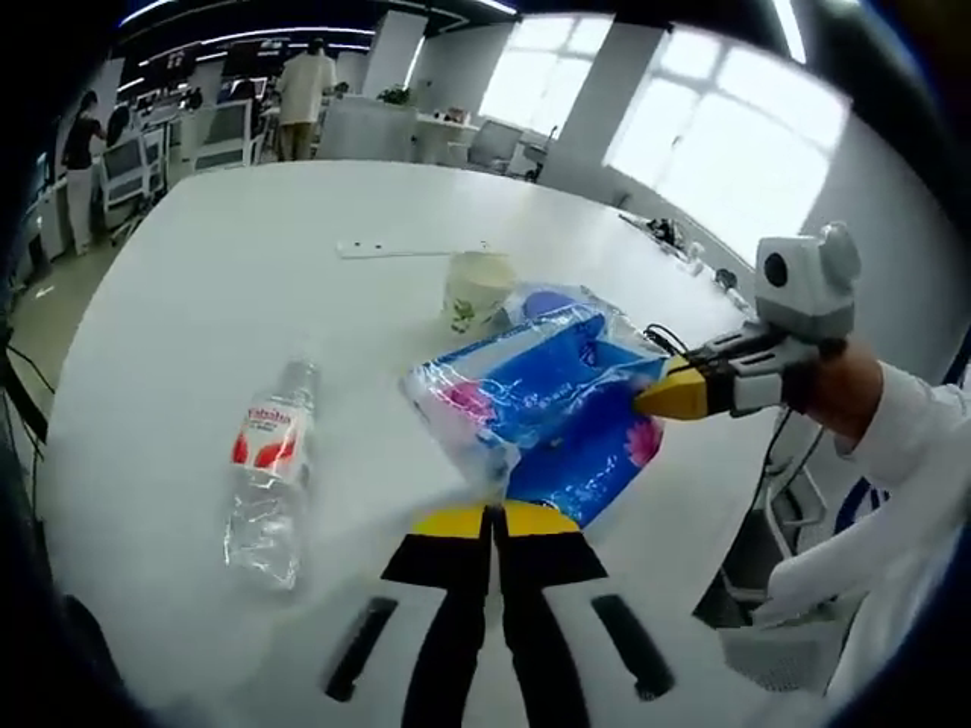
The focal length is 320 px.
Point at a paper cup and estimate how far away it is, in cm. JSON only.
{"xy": [471, 269], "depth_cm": 32.8}
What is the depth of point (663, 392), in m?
0.169
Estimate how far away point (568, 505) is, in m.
0.138
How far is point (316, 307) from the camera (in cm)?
31.3
